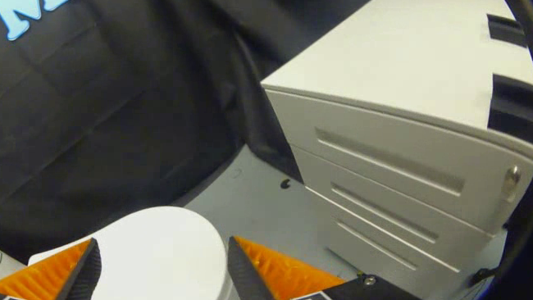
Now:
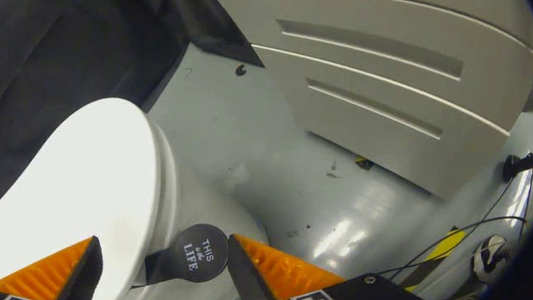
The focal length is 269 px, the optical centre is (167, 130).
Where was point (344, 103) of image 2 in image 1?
[358, 240]
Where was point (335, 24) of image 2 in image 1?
[367, 196]
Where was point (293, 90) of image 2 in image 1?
[325, 222]
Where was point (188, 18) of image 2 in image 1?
[250, 122]
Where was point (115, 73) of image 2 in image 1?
[172, 159]
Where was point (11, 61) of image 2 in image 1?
[85, 122]
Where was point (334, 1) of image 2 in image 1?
[371, 185]
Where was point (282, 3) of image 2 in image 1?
[337, 173]
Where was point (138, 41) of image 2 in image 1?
[201, 132]
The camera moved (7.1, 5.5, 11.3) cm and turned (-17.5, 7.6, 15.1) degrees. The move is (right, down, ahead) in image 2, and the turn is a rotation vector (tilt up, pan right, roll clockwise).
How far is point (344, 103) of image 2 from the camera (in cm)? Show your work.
In image 1: (358, 240)
Lens distortion: too large to triangulate
Depth ≈ 29.8 cm
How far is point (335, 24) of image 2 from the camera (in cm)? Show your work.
In image 1: (367, 196)
Lens distortion: too large to triangulate
Depth ≈ 18.8 cm
